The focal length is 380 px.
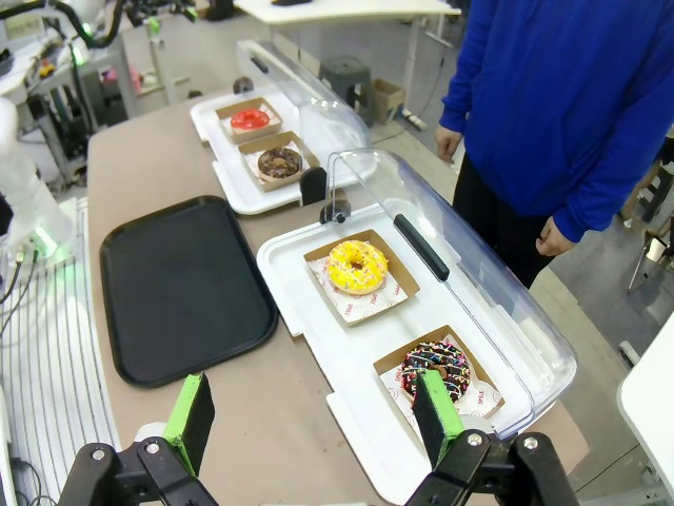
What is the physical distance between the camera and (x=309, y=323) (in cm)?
55.2

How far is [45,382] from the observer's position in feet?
1.855

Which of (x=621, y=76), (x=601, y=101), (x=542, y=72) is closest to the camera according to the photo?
(x=621, y=76)

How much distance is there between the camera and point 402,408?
0.461m

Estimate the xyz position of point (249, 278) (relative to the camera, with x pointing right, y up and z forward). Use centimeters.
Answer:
(-14.3, -2.9, 60.4)

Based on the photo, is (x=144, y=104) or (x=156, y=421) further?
(x=144, y=104)

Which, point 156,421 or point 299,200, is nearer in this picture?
point 156,421

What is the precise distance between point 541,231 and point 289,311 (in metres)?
0.548

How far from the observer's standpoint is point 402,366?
0.485m

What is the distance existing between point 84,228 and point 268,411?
683 millimetres

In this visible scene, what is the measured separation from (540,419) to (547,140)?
46.3 cm

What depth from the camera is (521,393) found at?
0.470 meters

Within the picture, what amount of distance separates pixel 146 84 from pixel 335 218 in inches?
78.21

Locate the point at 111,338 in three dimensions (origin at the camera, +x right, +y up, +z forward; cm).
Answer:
(-35.3, -12.2, 51.4)

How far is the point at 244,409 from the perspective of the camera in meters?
0.474

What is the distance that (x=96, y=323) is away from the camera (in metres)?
0.529

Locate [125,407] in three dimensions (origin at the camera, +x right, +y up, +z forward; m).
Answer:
(-0.301, -0.208, 0.456)

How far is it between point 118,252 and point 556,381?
0.739 metres

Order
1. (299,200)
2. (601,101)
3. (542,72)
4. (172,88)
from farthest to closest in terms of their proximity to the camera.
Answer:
(172,88) → (299,200) → (542,72) → (601,101)

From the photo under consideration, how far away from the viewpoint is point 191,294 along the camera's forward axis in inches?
22.84

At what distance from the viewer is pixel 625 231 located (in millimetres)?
1785

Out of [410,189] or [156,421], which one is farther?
[410,189]

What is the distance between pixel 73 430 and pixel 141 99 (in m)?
1.931
